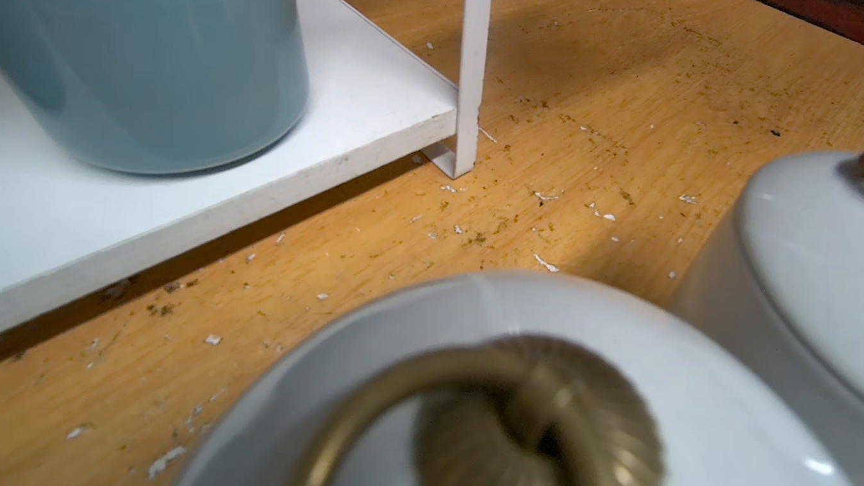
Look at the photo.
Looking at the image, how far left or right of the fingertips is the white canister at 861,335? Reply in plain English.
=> Compared with the fingertips, the white canister at 861,335 sits off to the side by 5.8 centimeters to the right.
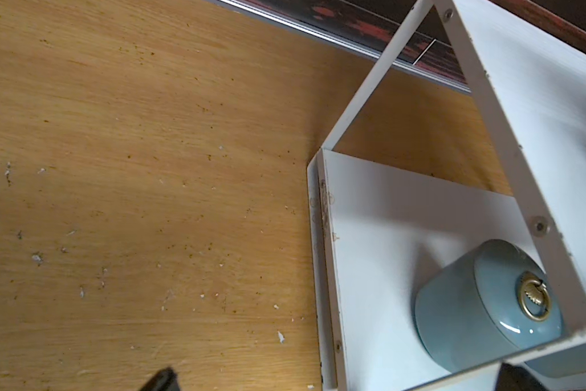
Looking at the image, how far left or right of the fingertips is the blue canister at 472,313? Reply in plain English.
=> Compared with the fingertips, the blue canister at 472,313 sits off to the side by 9.0 centimeters to the right.
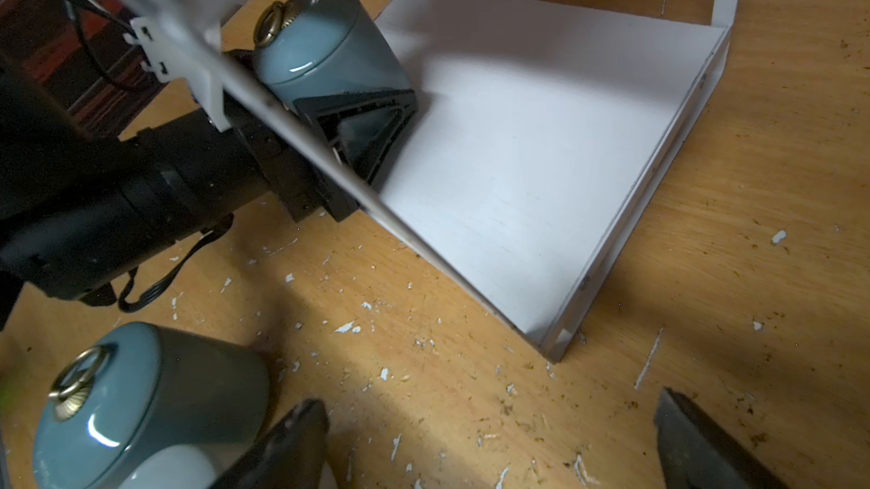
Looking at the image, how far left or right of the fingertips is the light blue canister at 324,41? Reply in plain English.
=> Compared with the fingertips, the light blue canister at 324,41 sits off to the side by 9.1 centimeters to the left.
